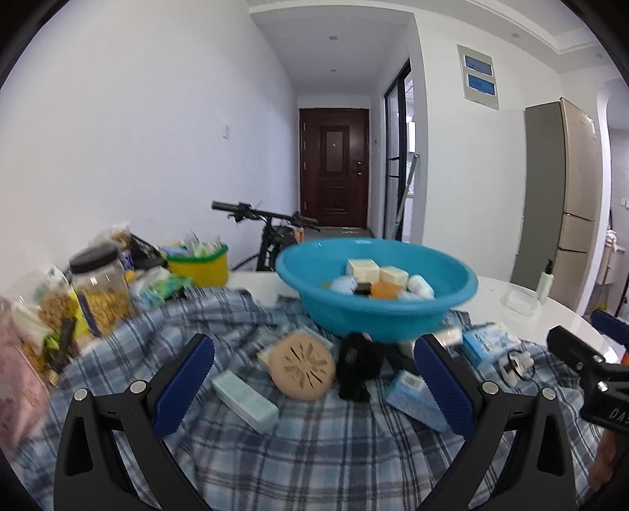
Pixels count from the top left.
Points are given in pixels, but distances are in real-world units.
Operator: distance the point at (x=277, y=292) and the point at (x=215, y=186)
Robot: Estimated: 946 millimeters.
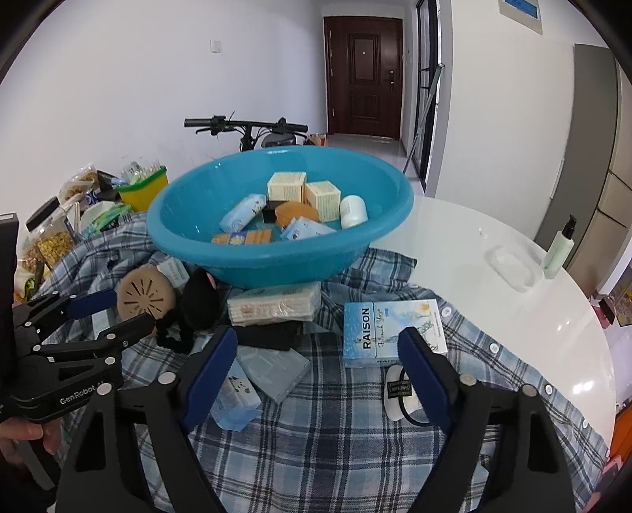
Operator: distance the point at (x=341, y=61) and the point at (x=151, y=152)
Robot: Estimated: 3566 millimeters.
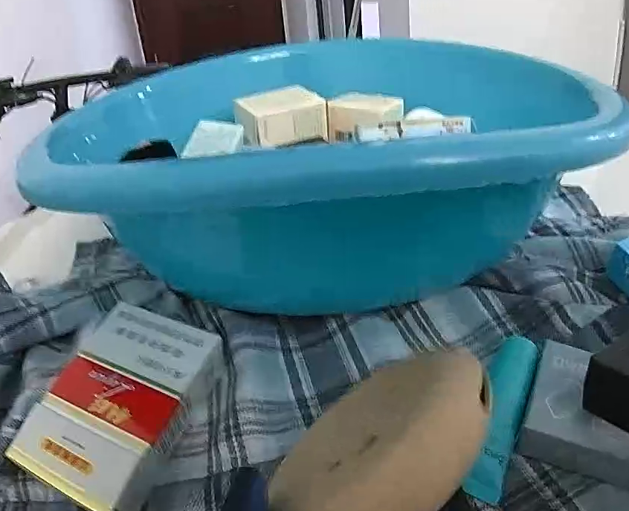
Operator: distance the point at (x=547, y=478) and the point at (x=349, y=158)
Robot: Estimated: 131 millimeters.
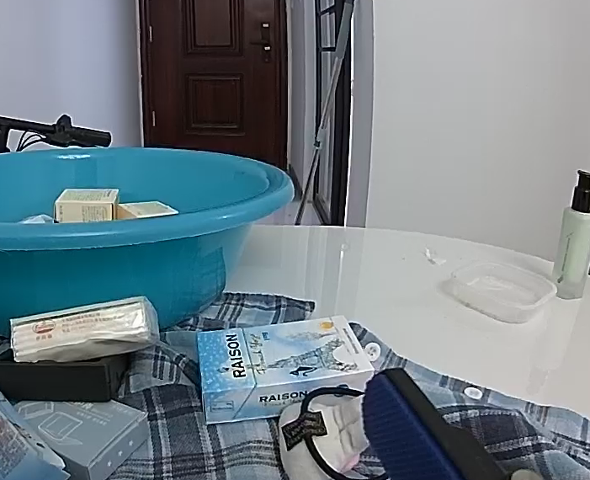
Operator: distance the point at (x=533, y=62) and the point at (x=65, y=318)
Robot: Estimated: 1760 millimeters.
